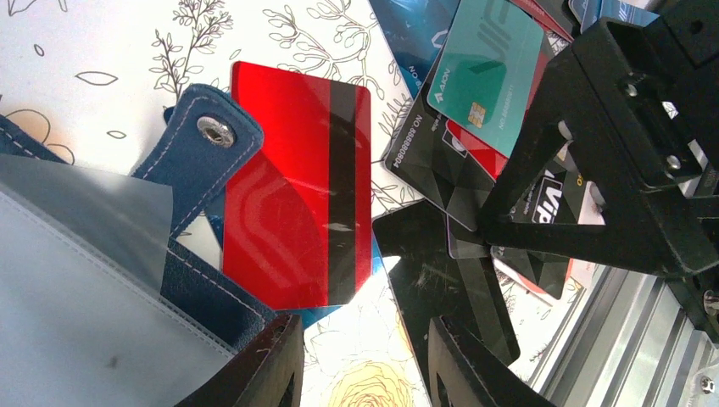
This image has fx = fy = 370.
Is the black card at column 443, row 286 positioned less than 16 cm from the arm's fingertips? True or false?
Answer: true
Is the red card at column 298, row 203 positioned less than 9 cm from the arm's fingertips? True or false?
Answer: true
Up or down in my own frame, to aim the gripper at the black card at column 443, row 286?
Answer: down
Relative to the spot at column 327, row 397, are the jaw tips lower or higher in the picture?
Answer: higher
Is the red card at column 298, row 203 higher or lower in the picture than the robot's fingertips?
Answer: higher
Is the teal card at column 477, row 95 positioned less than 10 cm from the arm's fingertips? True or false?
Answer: false
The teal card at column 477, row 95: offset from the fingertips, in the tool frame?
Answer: 5.2 cm to the right, 4.4 cm up, 10.7 cm forward
